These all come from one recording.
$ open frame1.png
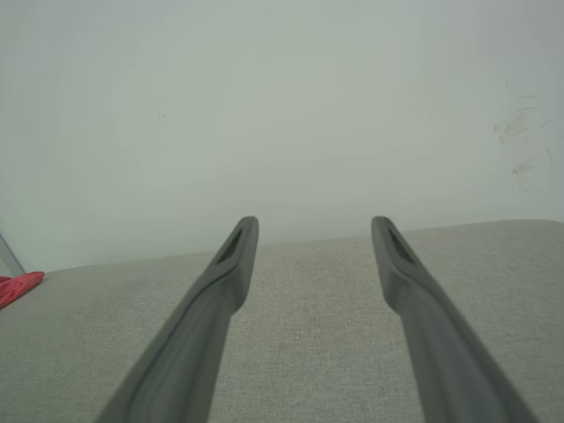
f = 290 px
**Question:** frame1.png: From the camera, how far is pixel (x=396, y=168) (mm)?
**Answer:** It's roughly 599 mm from the lens.

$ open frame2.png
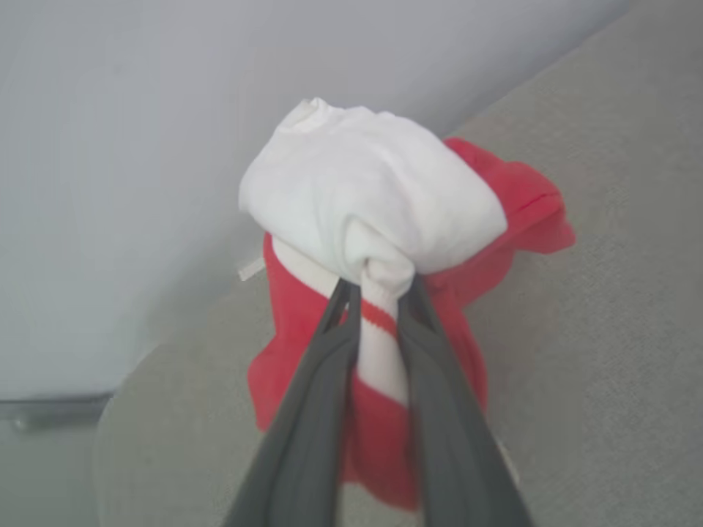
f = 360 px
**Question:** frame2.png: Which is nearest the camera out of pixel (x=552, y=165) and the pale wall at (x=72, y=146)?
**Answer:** The nearer one is pixel (x=552, y=165).

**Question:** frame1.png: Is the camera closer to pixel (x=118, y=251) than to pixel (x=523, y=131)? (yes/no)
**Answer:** No.

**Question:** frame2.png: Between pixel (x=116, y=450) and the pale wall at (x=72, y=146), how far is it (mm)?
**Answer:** I get 307 mm.

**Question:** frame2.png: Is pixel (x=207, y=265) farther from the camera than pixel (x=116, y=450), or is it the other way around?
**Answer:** Pixel (x=207, y=265) is deeper.

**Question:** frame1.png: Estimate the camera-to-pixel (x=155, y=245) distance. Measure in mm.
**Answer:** It's 808 mm away.

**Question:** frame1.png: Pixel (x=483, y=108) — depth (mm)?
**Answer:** I'd estimate 518 mm.

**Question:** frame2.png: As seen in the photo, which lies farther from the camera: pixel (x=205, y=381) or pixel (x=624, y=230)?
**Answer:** Pixel (x=205, y=381) is the more distant one.

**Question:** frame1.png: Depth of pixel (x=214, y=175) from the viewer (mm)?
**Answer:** I'd estimate 692 mm.

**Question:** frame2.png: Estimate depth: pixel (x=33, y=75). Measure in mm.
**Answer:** Maybe 317 mm.

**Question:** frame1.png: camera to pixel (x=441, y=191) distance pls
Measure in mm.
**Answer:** That's 598 mm.

